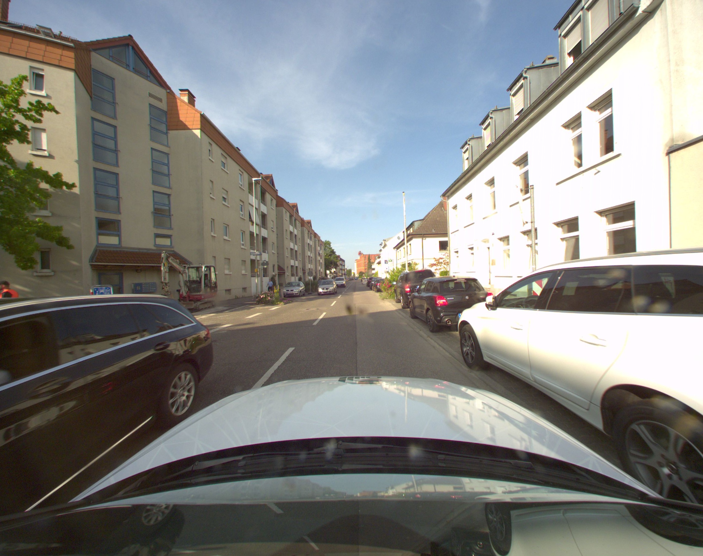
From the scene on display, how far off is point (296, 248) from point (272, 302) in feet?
100

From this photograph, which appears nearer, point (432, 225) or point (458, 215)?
point (458, 215)

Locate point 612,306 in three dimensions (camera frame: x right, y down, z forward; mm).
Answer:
(1920, 223, 1973)

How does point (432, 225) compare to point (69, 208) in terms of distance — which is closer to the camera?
point (69, 208)

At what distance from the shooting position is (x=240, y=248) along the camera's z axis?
78.4 ft

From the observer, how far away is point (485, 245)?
15.6 meters

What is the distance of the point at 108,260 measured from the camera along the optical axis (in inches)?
571

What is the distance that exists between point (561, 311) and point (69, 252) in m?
18.8

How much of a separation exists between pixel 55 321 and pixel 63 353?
377mm

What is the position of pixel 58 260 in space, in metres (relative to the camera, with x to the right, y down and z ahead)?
(-14.17, -0.73, 12.51)

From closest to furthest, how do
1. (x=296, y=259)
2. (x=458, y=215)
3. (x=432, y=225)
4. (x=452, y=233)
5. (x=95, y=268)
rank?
(x=95, y=268) → (x=458, y=215) → (x=452, y=233) → (x=432, y=225) → (x=296, y=259)

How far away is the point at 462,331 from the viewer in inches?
178

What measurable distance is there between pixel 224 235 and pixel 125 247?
6716mm

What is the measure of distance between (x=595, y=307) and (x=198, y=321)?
4.31 metres

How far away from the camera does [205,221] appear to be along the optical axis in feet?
60.7

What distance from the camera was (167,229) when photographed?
17904 millimetres

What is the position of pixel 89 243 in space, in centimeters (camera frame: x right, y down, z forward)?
(-1402, -168, 1380)

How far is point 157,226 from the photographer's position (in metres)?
17.4

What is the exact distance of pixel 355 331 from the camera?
24.3ft

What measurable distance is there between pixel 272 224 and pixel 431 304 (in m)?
30.7

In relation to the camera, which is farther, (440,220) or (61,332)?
(440,220)

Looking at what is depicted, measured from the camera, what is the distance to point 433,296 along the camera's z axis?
22.7 ft

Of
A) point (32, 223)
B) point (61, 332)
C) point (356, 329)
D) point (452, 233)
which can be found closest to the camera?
point (61, 332)
